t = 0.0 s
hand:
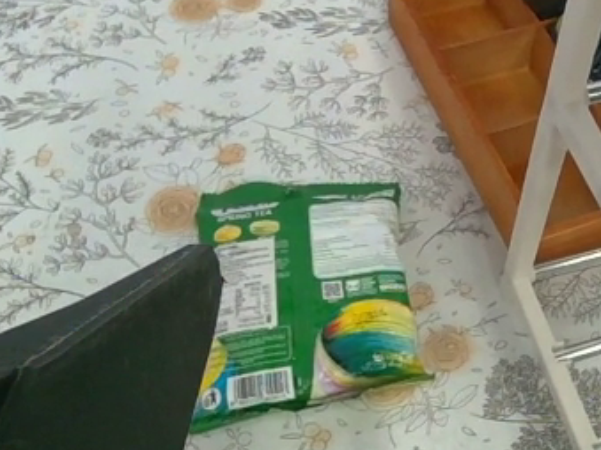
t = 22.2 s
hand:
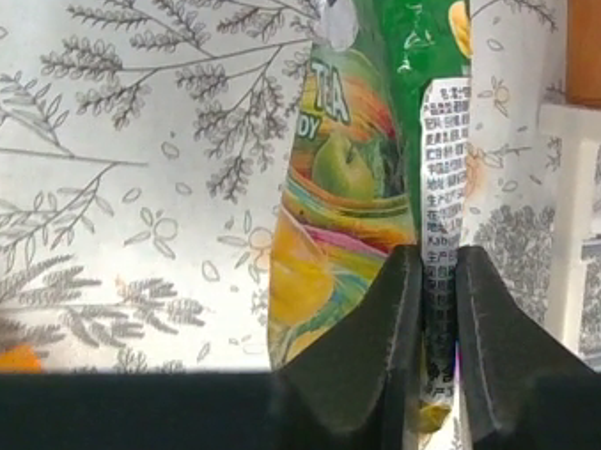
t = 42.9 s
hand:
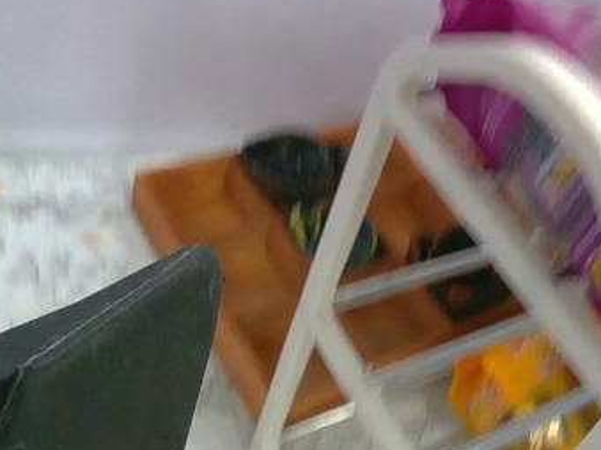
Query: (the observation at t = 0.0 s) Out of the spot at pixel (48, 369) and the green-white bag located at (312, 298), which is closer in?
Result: the spot at pixel (48, 369)
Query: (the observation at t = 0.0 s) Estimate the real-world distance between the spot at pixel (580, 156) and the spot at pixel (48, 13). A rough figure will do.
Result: 0.49m
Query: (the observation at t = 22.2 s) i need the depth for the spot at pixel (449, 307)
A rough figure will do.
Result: 0.12m
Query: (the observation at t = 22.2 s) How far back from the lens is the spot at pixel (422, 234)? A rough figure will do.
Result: 0.13m
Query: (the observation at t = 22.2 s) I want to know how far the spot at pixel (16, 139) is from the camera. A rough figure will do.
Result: 0.27m
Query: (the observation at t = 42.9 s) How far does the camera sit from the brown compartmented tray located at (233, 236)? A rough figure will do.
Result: 0.69m
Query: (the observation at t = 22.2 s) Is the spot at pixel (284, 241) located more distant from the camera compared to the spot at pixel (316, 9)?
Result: no
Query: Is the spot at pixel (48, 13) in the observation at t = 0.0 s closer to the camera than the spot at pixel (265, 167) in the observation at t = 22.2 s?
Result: no
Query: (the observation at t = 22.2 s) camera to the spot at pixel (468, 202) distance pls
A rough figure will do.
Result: 0.34m
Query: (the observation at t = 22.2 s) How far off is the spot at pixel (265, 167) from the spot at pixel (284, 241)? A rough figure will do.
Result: 0.13m
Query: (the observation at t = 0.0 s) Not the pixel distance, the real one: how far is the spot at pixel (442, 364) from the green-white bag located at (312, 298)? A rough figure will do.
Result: 0.09m
